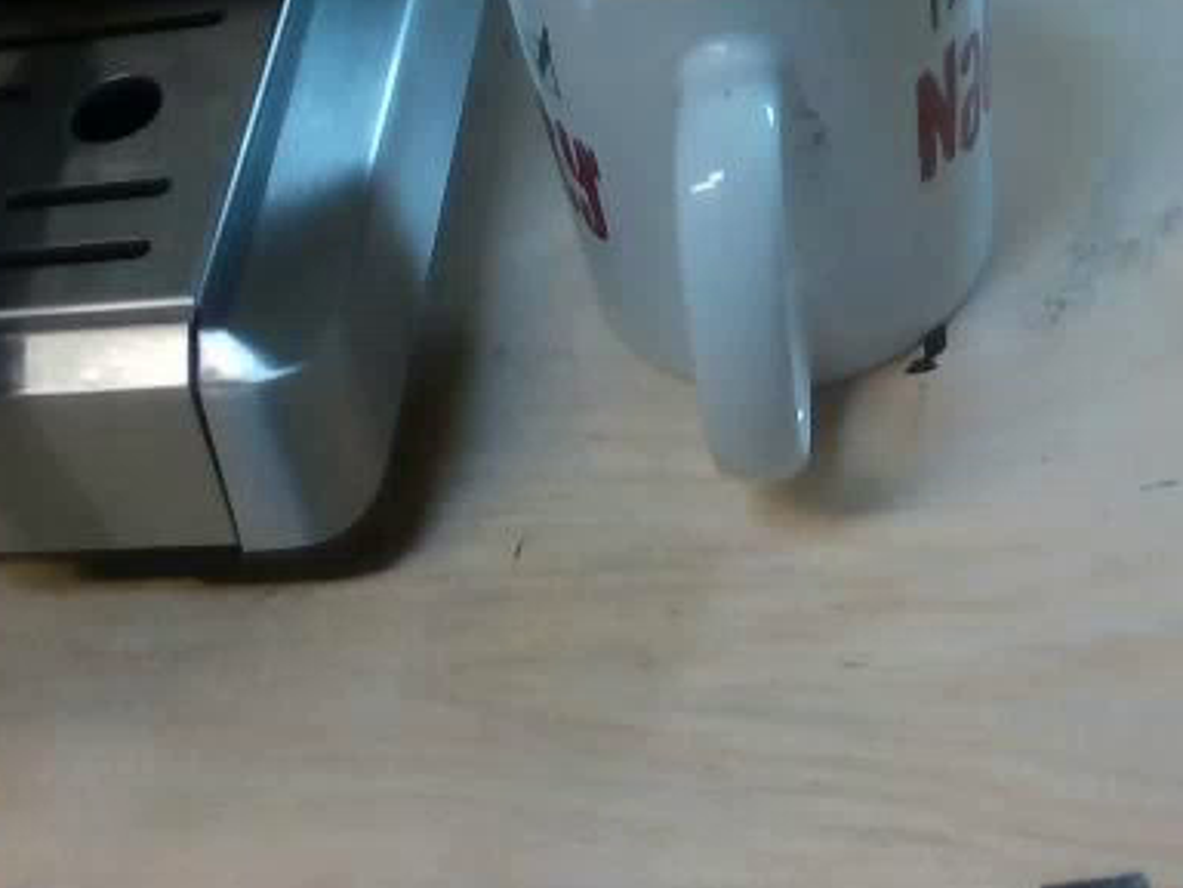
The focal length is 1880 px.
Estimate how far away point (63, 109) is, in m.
0.36
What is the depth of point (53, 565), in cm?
37.6
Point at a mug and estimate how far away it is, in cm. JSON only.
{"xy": [750, 32], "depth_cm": 29.0}
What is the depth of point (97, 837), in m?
0.34
